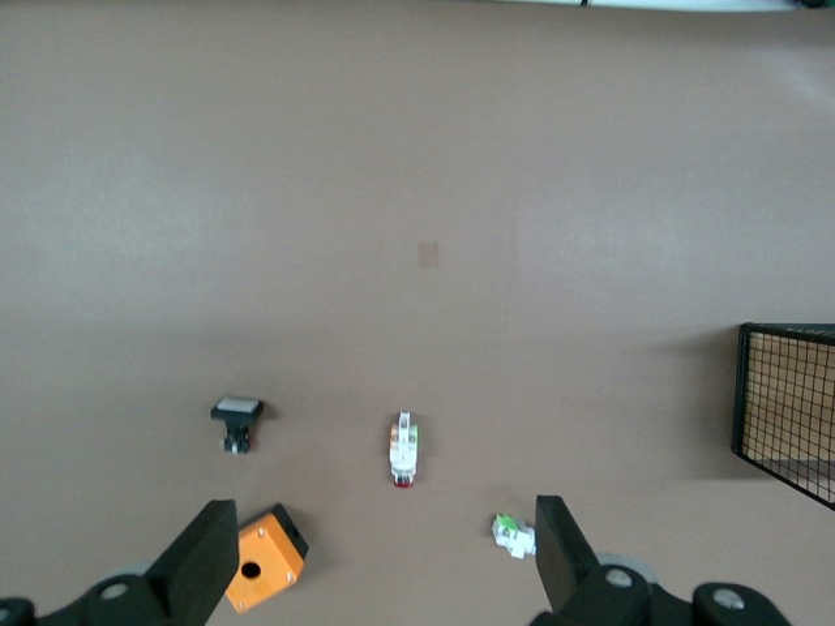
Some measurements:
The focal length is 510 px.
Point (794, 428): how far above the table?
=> around 49 mm
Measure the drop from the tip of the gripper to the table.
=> around 425 mm
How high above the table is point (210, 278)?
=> around 0 mm
